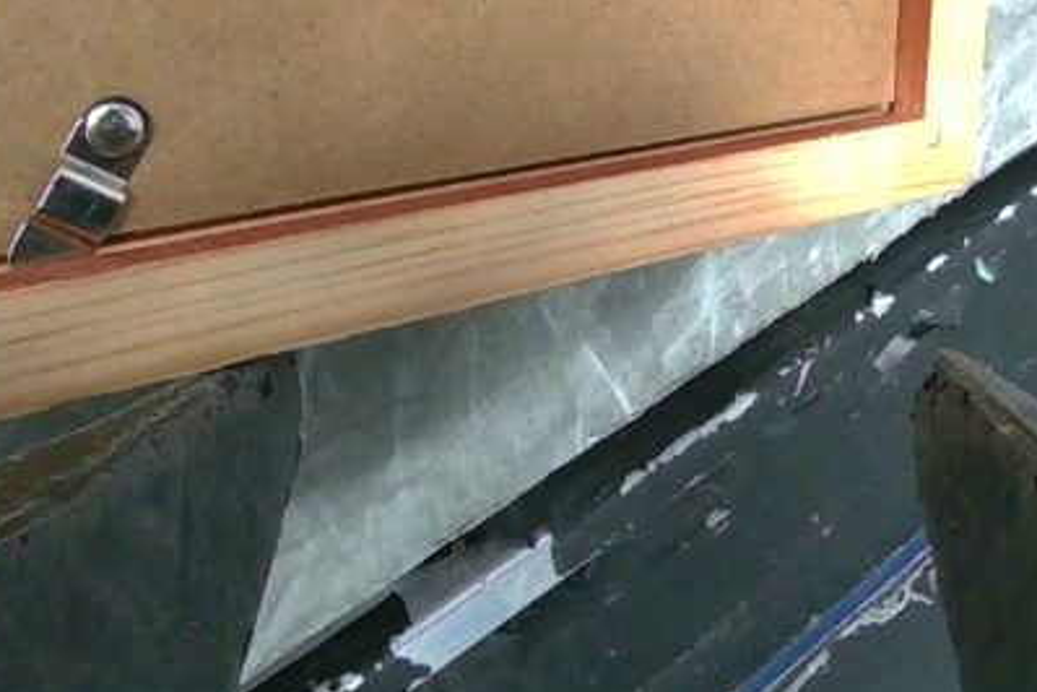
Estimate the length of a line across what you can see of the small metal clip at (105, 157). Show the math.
True size ≈ 1.9 cm
Edges: (51, 258), (135, 103)
Apparent size = √((135 - 51)² + (258 - 103)²) = 176 px
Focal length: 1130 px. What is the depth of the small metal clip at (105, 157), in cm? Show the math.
Distance from the camera = focal length × true size / apparent size = 1130 × 1.9 / 176 = 12.2 cm
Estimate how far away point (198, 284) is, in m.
0.126
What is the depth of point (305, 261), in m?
0.132
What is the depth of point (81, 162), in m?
0.122
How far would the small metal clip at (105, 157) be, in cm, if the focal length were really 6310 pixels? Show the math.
Distance from the camera = focal length × true size / apparent size = 6310 × 1.9 / 176 = 68.1 cm
